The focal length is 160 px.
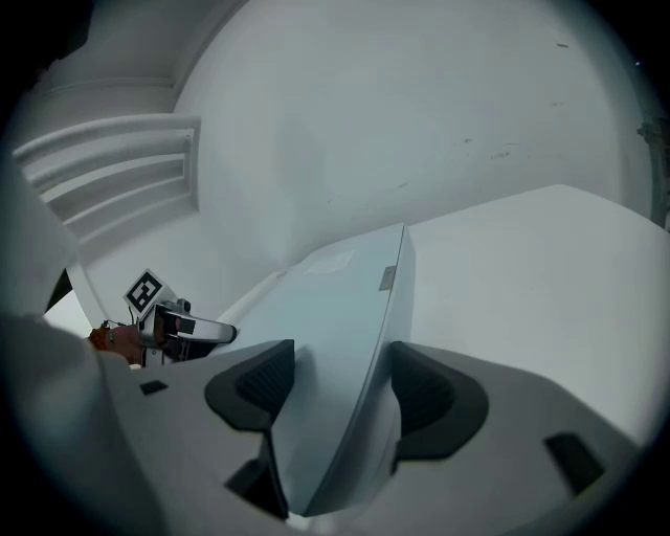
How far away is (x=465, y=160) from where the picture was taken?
0.375m

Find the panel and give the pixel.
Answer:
(335, 303)

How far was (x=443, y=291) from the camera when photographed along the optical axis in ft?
0.711

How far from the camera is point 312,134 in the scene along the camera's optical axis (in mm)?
500

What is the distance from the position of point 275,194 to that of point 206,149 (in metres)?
0.619

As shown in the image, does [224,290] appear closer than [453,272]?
No

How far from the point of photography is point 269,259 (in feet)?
3.005

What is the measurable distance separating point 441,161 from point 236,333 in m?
0.677

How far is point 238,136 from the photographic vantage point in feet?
1.902

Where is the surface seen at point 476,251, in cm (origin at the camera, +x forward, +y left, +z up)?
(23.3, -25.6, 2.4)

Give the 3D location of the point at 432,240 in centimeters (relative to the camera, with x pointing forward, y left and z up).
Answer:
(33.7, -22.7, 5.9)

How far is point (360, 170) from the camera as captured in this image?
0.521 metres

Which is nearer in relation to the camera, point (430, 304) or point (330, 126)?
point (430, 304)

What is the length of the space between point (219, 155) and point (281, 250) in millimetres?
669

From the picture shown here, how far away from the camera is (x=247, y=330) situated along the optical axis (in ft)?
0.509

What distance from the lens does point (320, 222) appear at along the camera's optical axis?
0.683m

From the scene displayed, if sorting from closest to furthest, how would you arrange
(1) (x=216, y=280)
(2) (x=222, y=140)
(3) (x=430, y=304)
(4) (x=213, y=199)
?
(3) (x=430, y=304) → (2) (x=222, y=140) → (4) (x=213, y=199) → (1) (x=216, y=280)

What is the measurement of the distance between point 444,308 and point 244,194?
0.954 meters
